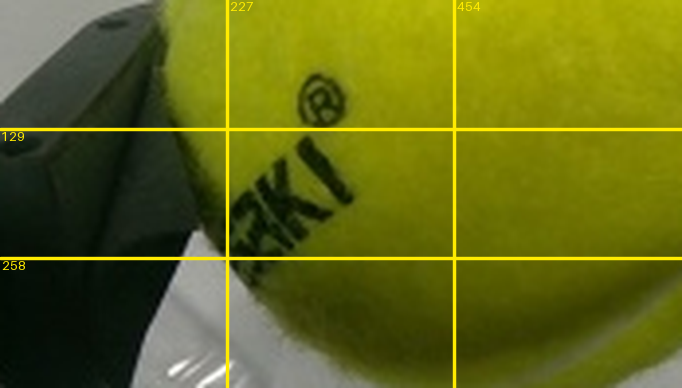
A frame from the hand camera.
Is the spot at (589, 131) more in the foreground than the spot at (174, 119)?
yes

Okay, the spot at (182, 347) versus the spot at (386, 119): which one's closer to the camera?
the spot at (386, 119)

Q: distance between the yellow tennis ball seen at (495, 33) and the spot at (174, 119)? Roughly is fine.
4 centimeters

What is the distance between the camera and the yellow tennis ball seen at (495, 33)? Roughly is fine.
7 centimeters

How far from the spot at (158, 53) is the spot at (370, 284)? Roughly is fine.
4 centimeters

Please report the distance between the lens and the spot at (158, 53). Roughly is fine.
10 centimeters

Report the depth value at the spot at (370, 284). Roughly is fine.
8 centimeters

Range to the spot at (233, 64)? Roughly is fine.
9 centimeters

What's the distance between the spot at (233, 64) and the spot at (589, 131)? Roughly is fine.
4 centimeters

